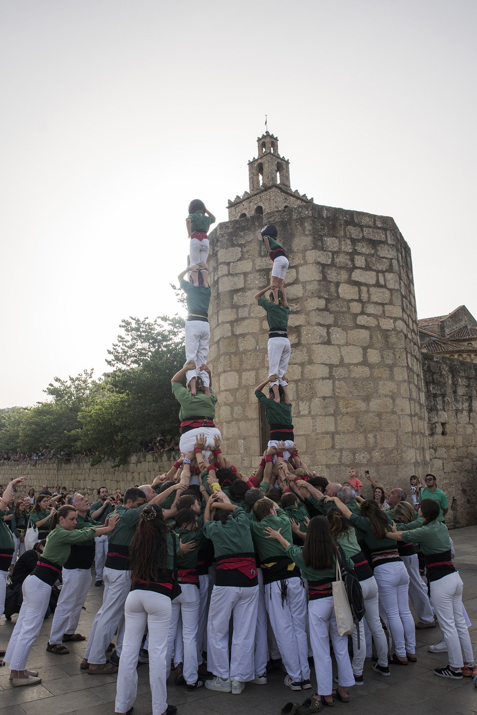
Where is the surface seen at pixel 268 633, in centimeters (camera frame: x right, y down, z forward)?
(32, 288, 526)

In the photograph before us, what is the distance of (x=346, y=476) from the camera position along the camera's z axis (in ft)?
28.9

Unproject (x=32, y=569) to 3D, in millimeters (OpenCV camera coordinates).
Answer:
(-2855, 2934, 6991)

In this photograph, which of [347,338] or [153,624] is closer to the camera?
[153,624]

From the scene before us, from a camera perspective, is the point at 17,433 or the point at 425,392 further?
the point at 17,433

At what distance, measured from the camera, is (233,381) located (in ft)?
31.0

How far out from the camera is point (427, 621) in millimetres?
6145

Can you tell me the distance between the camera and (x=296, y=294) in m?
9.41

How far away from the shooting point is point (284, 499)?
5.45m

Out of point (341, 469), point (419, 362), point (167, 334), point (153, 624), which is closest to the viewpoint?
point (153, 624)

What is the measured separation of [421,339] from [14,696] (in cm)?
2138

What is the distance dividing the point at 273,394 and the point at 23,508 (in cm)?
653

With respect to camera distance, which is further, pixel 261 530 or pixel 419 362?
pixel 419 362

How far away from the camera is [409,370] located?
10.2 metres

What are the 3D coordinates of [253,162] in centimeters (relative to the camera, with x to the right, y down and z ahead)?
(159, -2012, 5365)

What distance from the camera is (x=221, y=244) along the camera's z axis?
32.7ft

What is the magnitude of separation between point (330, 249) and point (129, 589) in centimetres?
681

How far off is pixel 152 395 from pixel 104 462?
7063mm

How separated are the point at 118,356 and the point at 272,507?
47.8ft

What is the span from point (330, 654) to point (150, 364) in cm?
1388

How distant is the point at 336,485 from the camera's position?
18.1 ft

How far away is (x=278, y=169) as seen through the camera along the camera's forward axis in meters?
53.3

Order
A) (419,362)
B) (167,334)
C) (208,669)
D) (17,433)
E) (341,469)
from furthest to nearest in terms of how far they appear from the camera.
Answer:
(17,433) > (167,334) > (419,362) > (341,469) > (208,669)
